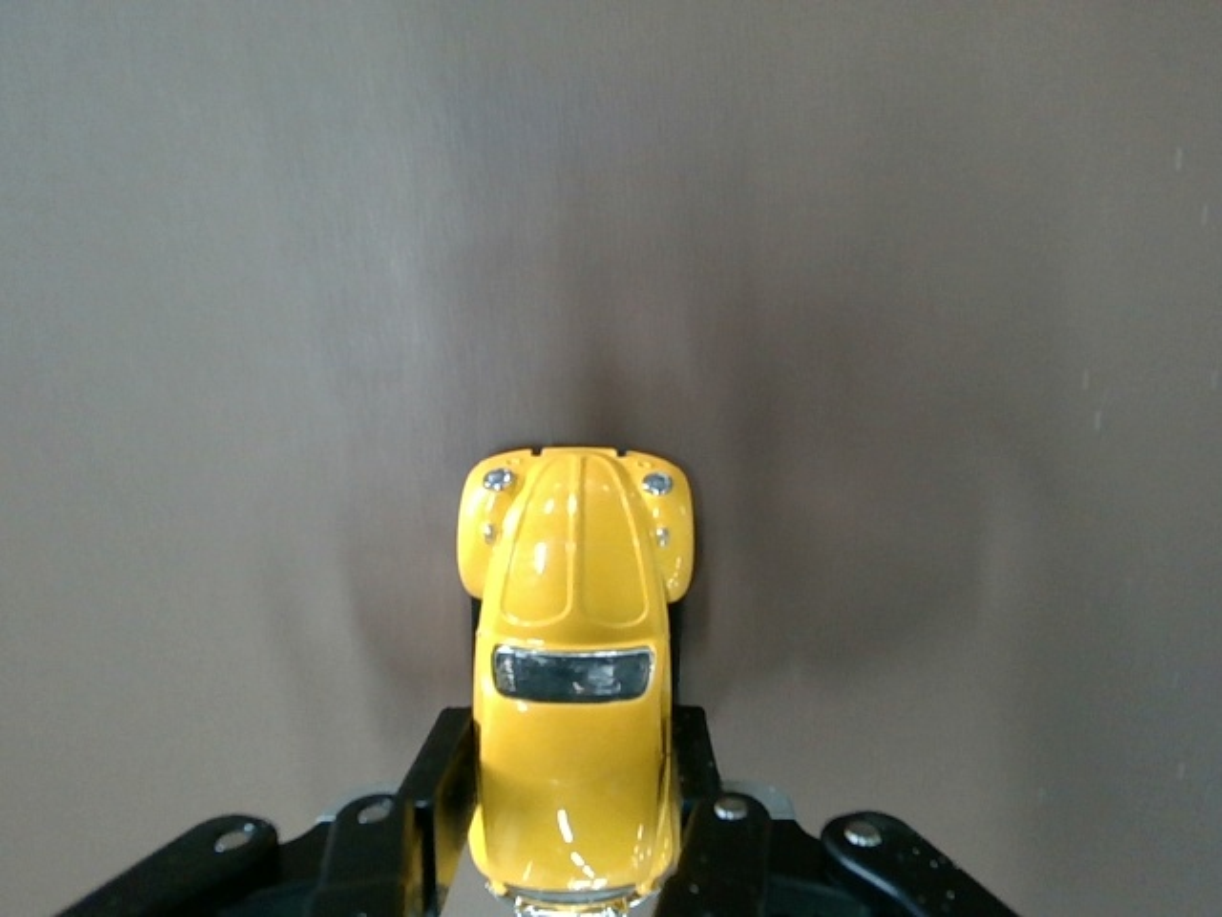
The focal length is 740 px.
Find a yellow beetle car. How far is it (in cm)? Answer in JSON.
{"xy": [575, 535], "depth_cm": 13.2}
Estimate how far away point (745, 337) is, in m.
0.150
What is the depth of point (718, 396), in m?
0.153
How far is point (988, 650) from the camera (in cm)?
16.7
